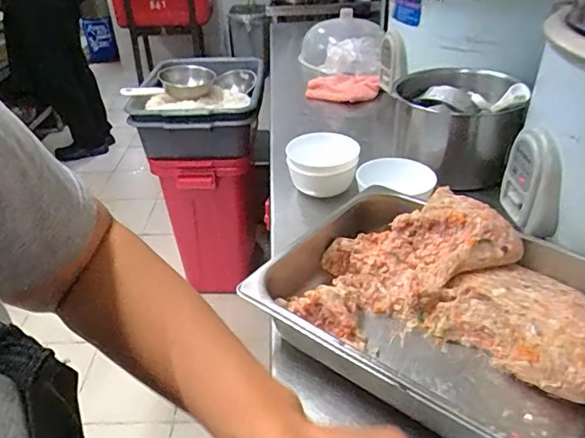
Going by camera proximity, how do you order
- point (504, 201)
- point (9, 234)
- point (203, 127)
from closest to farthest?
point (9, 234), point (504, 201), point (203, 127)

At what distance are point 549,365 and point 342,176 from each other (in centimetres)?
36.0

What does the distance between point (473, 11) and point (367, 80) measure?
13.82 inches

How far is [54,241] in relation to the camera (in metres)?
0.298

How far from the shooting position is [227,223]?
1.600 m

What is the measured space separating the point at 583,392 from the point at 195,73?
1.419 meters

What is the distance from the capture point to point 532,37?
74.8 centimetres

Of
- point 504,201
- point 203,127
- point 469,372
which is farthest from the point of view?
point 203,127

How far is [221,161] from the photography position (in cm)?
148.2

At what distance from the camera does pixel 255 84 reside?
1.795m

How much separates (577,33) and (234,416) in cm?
47.8

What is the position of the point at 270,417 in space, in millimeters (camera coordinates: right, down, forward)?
(-14, 119, 292)

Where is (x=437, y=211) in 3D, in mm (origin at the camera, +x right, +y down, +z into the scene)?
(162, -8, 552)

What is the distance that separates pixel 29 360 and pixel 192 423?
1303mm

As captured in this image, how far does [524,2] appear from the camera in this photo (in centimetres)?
72.2

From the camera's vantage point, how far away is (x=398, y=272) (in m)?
0.542

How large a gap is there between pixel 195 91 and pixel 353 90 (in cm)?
60.4

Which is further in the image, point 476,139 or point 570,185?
point 476,139

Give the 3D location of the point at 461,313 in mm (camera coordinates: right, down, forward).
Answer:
(167, 93, 488)

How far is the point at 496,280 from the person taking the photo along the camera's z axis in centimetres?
49.0

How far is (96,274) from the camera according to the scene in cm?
33.9

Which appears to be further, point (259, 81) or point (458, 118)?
point (259, 81)
